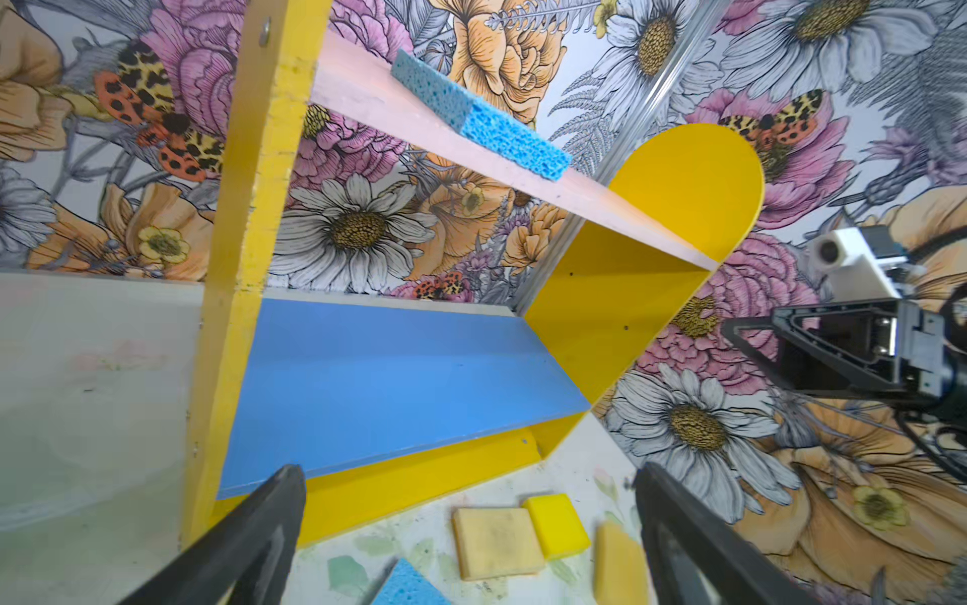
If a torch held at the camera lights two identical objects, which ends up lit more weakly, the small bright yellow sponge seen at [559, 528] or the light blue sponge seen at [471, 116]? The small bright yellow sponge.
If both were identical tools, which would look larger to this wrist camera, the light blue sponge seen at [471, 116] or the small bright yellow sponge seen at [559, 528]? The light blue sponge.
